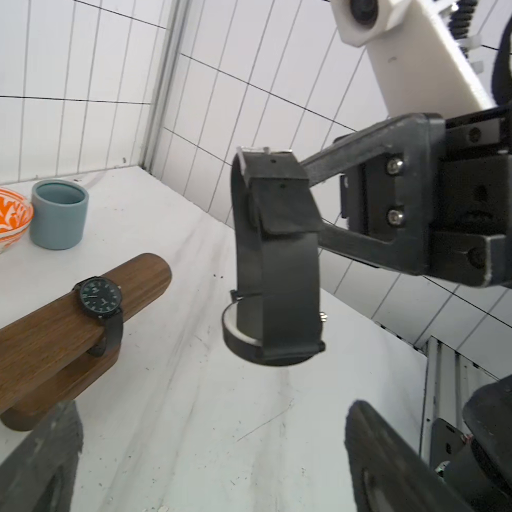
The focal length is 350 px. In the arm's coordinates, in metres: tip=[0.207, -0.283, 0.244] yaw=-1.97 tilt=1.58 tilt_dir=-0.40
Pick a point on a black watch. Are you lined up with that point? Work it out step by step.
Black watch: at (99, 293)
Where the gripper would land if lowered vertically: below the picture
Error right in the picture ≈ -0.057 m
Error up in the picture ≈ 0.204 m
Picture right, in the arm's axes = (cos(yaw), sin(yaw)) = (cos(-1.97), sin(-1.97)) = (-0.389, -0.921)
Picture up, in the arm's axes = (-sin(yaw), cos(yaw)) = (0.921, -0.389)
Move = error right × picture right + error up × picture up = -0.057 × (-0.389, -0.921) + 0.204 × (0.921, -0.389) = (0.210, -0.027) m
New position = tip + move = (0.207, -0.283) + (0.210, -0.027) = (0.417, -0.310) m
Distance to move = √(0.210² + (-0.027)²) = 0.212 m
Lined up (within 0.02 m)? 0.212 ≥ 0.02, so no
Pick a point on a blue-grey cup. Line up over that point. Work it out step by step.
Blue-grey cup: at (54, 231)
Where the gripper would land if lowered vertically: below the picture
Error right in the picture ≈ -0.153 m
Error up in the picture ≈ 0.366 m
Picture right, in the arm's axes = (cos(yaw), sin(yaw)) = (cos(-1.97), sin(-1.97)) = (-0.389, -0.921)
Picture up, in the arm's axes = (-sin(yaw), cos(yaw)) = (0.921, -0.389)
Move = error right × picture right + error up × picture up = -0.153 × (-0.389, -0.921) + 0.366 × (0.921, -0.389) = (0.397, -0.001) m
New position = tip + move = (0.207, -0.283) + (0.397, -0.001) = (0.604, -0.284) m
Distance to move = √(0.397² + (-0.001)²) = 0.397 m
Lined up to begin with (within 0.02 m)? 0.397 ≥ 0.02, so no
